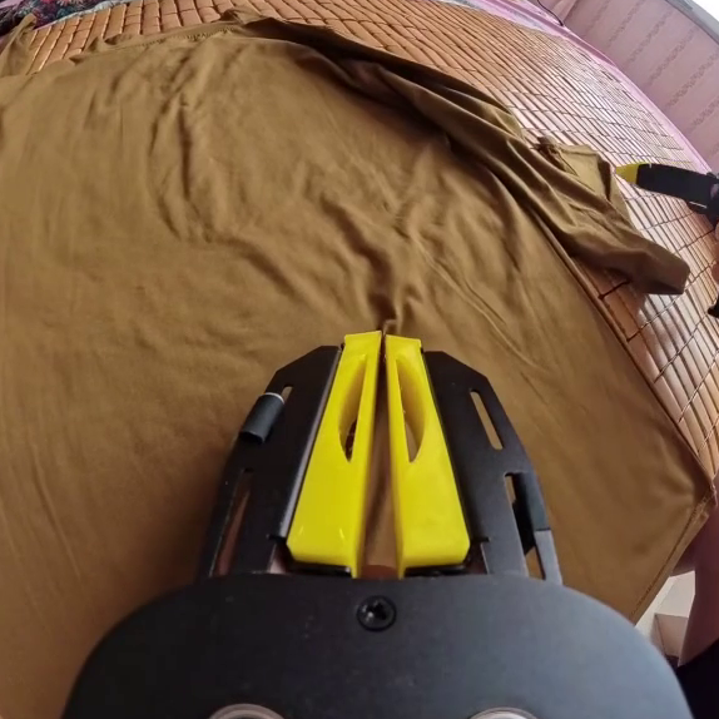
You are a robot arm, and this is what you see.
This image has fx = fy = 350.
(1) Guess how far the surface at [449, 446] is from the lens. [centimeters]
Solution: Depth: 8.2cm.
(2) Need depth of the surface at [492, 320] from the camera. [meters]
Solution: Roughly 0.182m.
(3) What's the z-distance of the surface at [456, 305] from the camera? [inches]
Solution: Looks like 7.1in.
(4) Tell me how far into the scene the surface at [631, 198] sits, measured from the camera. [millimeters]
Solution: 287mm from the camera.
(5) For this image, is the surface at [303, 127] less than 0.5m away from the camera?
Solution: Yes.
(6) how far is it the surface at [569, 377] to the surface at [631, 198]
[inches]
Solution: ~10.9in
